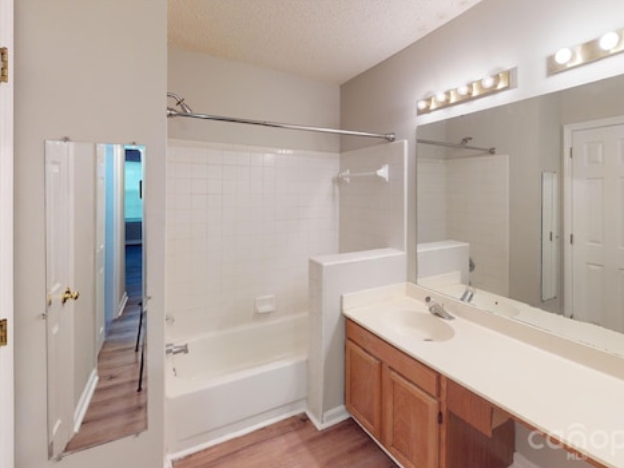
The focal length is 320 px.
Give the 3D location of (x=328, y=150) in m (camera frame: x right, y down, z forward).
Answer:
(0.17, -0.82, 3.11)

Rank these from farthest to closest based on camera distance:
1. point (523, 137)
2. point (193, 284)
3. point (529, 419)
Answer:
1. point (193, 284)
2. point (523, 137)
3. point (529, 419)

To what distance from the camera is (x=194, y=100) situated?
8.60ft

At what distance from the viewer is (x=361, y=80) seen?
2792 millimetres

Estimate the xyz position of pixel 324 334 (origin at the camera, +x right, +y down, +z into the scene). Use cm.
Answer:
(9, 64, 203)

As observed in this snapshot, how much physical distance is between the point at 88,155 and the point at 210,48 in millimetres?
1657

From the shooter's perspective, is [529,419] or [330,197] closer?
[529,419]

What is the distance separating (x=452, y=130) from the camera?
1945 mm

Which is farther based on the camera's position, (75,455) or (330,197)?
(330,197)

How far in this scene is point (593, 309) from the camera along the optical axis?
4.24 feet

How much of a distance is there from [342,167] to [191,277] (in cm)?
168

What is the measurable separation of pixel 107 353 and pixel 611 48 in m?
2.44

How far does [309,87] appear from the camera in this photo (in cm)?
298

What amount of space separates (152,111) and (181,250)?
4.85 ft

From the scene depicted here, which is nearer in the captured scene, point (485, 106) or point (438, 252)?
point (485, 106)

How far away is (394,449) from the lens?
1.66m

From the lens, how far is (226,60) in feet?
8.79

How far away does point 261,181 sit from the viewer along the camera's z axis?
9.45ft

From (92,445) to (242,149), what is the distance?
2159 mm

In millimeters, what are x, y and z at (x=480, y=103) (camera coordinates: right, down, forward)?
(993, -764, 1791)

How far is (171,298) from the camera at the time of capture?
2.61m

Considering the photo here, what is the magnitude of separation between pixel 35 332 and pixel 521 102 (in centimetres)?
233

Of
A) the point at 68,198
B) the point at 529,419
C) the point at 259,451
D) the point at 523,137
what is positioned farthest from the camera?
the point at 259,451
